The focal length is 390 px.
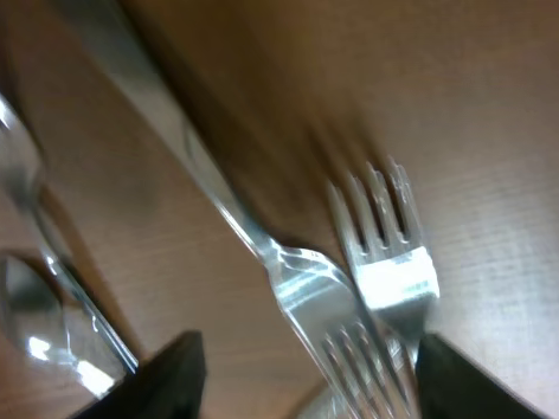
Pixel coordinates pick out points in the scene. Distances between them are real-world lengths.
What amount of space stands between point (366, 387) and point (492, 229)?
0.078m

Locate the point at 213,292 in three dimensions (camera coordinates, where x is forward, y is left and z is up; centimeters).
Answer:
(13.8, 2.3, -3.0)

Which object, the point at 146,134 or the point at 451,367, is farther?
the point at 146,134

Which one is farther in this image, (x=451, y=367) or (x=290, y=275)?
(x=290, y=275)

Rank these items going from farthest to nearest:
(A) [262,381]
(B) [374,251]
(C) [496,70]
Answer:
(A) [262,381]
(B) [374,251]
(C) [496,70]

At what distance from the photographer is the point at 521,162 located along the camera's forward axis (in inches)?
4.36

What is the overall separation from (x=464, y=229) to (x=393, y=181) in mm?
29

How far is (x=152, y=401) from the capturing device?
67 mm

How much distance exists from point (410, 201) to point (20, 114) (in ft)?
0.399

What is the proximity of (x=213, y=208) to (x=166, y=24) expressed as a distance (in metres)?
0.055

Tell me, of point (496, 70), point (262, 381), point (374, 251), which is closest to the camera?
point (496, 70)

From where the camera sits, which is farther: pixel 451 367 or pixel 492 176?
pixel 492 176

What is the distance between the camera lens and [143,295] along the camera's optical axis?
0.141 m

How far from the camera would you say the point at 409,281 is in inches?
5.09

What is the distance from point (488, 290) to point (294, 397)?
8.5 cm

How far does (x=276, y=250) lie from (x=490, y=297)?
77mm

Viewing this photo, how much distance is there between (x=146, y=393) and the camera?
65 millimetres

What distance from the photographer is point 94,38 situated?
0.110 meters

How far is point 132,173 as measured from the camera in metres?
0.124

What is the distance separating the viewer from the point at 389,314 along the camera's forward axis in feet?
0.442

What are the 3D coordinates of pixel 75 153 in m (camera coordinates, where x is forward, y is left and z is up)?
(0.123, 0.063, 0.017)

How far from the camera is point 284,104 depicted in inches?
4.38

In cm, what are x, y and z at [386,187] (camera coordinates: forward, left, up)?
(11.8, -3.4, 0.7)
